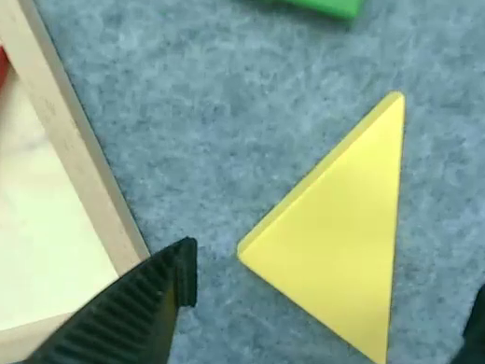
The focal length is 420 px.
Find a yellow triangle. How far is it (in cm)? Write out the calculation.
Pixel: (323, 246)
Endpoints: (262, 219), (394, 229)
Apparent size = √((394 - 262)² + (229 - 219)²) = 132 px
True size ≈ 3.9 cm
Depth = focal length · true size / apparent size = 420 · 3.9 / 132 = 12.4 cm
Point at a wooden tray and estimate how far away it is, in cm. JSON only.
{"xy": [46, 234], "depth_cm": 13.9}
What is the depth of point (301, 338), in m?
0.153
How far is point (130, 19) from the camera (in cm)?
11.6
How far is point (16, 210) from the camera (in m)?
0.136
